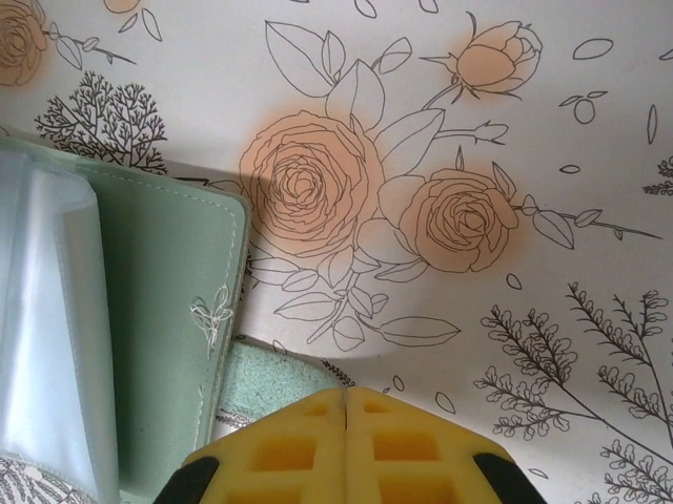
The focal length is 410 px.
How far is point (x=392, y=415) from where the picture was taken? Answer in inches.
Relative to the camera, point (x=392, y=415) sits at a depth of 3.0in.

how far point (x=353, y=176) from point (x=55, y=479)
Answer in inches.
Point (x=55, y=479) lies at a distance from point (x=353, y=176) of about 5.7in.

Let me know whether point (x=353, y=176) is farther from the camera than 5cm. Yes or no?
Yes.

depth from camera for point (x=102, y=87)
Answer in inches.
Point (x=102, y=87) lies at roughly 4.8in from the camera.

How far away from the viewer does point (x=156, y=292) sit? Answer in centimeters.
Relative to the camera, point (x=156, y=292) sits at a depth of 12.0cm.

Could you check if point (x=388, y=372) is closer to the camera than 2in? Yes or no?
No.

